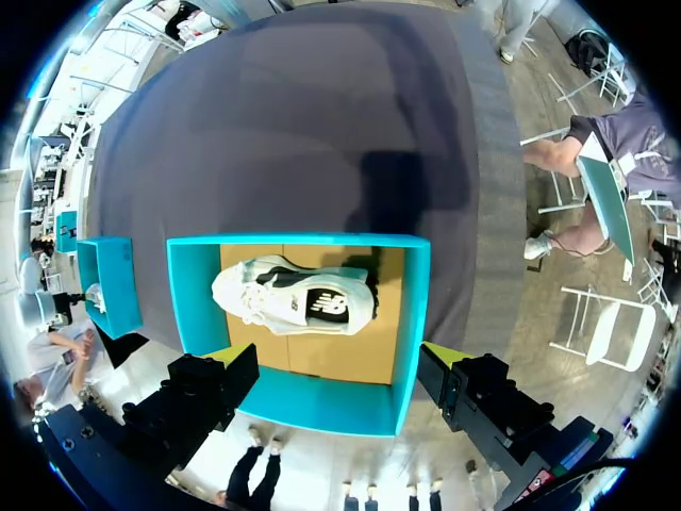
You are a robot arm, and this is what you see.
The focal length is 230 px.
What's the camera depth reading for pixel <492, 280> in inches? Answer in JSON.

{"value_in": 13.4}

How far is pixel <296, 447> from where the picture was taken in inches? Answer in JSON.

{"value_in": 58.9}

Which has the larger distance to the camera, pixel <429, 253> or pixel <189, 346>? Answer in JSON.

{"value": "pixel <189, 346>"}

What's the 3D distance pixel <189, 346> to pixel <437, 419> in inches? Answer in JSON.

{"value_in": 66.3}

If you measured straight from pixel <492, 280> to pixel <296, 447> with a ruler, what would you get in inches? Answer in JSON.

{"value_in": 83.9}

